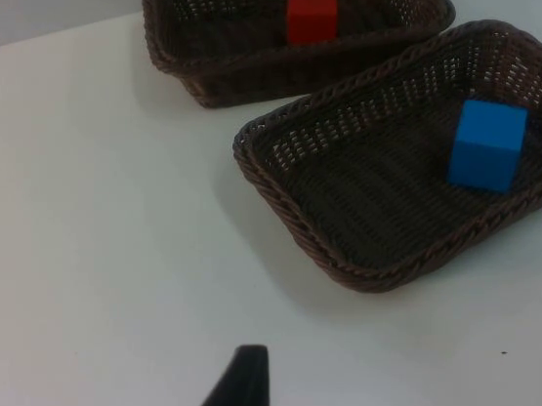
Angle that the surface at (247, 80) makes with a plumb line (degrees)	17
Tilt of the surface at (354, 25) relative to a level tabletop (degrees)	0
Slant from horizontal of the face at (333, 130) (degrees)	69
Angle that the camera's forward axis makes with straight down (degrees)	41
